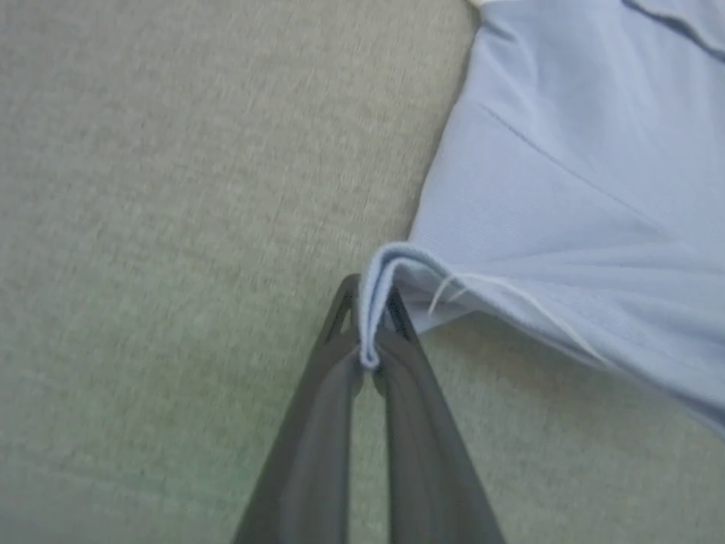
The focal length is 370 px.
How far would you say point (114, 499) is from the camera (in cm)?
10.1

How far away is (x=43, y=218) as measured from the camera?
0.351 ft

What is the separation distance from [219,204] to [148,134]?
0.034m

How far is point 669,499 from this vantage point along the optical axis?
0.432ft

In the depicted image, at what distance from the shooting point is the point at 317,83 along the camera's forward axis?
13.7 centimetres

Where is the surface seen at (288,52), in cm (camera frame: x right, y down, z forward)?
(-2.9, -8.5, 13.8)

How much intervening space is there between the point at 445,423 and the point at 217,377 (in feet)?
0.242

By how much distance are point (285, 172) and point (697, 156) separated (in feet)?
0.640

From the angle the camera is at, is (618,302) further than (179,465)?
Yes

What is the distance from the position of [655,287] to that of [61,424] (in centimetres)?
21.0

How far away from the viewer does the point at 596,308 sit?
0.135 metres

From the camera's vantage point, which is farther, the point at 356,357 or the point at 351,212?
the point at 351,212

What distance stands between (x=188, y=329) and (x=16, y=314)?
4.9 centimetres

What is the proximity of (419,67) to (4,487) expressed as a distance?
0.198 m

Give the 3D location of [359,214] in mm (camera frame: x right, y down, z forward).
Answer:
(-1, -20, 127)

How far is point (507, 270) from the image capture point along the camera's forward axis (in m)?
0.133

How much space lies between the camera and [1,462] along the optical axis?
96 millimetres

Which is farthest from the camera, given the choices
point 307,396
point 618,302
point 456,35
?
point 456,35

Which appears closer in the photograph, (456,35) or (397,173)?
(397,173)

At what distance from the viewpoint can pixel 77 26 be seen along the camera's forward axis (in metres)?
0.124

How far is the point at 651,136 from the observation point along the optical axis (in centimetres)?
16.7

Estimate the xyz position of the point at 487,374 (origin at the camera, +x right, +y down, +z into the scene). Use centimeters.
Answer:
(4.3, 3.5, 12.9)

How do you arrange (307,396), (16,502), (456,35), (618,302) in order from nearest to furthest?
(307,396) < (16,502) < (618,302) < (456,35)
